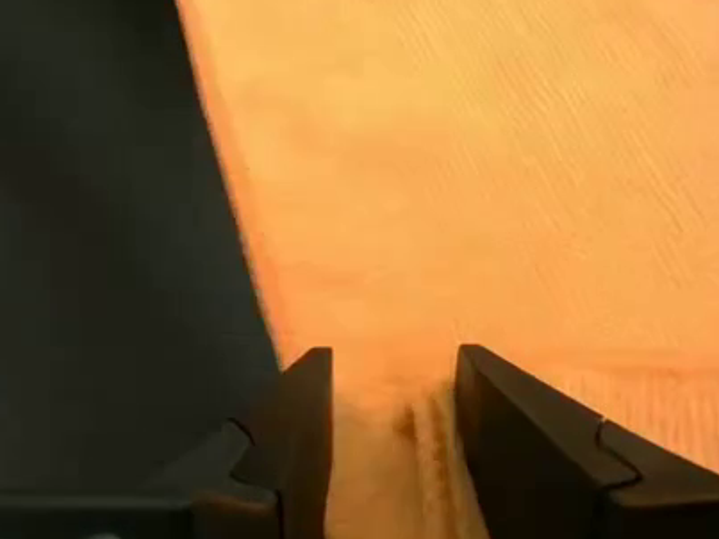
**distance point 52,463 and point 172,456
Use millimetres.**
Somewhere around 26 millimetres.

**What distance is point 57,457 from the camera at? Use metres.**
0.119 metres, roughly.

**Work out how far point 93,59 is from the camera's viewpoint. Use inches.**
It's about 6.4 inches away.

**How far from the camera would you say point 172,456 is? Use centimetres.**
11.7 centimetres from the camera.

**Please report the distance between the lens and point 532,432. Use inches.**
I'd estimate 2.9 inches.

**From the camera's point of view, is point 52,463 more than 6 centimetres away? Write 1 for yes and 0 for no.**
1

